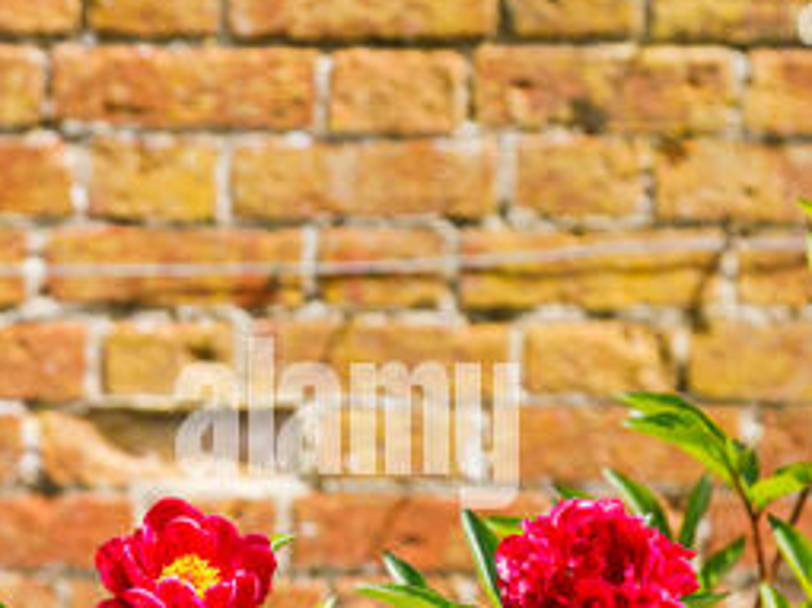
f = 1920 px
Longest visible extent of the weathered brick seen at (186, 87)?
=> 0.21m
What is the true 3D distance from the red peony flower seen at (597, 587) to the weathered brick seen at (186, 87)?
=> 0.69m
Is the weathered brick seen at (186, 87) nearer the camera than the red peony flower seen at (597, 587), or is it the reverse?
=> The red peony flower
